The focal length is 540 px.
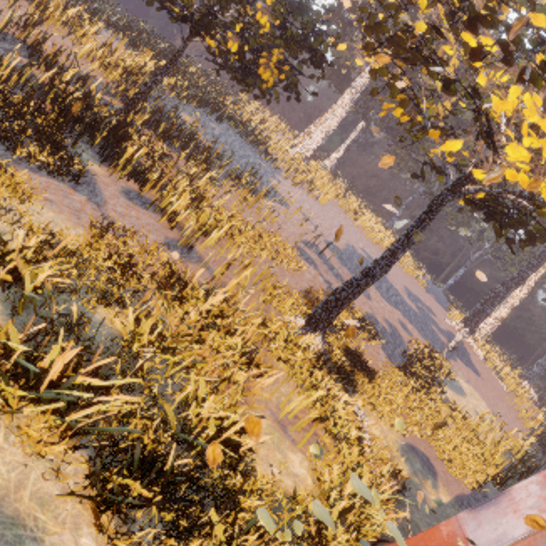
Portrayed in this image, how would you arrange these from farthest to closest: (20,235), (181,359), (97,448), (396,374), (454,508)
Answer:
(396,374) > (454,508) > (181,359) > (20,235) > (97,448)

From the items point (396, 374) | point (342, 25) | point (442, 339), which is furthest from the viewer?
point (342, 25)

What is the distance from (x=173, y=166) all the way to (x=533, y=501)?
1608cm

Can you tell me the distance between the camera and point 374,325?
24.7 metres

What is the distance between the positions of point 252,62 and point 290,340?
1129 cm

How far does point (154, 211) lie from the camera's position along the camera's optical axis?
1762 centimetres

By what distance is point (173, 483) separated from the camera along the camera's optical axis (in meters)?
8.41

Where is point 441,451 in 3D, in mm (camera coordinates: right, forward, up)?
(5869, 18086, -6125)

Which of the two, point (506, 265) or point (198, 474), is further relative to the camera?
point (506, 265)

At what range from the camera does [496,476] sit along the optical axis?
20.6 m

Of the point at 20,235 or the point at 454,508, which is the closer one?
the point at 20,235

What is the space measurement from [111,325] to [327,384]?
6.64 meters

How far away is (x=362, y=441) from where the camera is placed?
15040mm

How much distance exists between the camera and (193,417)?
10.4 meters

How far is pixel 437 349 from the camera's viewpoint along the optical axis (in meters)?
28.8

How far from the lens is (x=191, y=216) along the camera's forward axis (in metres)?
17.7

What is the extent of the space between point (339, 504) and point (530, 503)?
3903mm

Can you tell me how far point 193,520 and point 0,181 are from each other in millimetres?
8194

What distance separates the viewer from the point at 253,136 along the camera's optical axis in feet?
118

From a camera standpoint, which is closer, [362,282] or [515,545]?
[515,545]

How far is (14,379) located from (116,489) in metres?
2.05

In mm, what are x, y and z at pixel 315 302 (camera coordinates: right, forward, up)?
(1777, 20878, -1111)

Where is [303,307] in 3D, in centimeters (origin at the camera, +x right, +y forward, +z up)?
(120, 1891, -118)
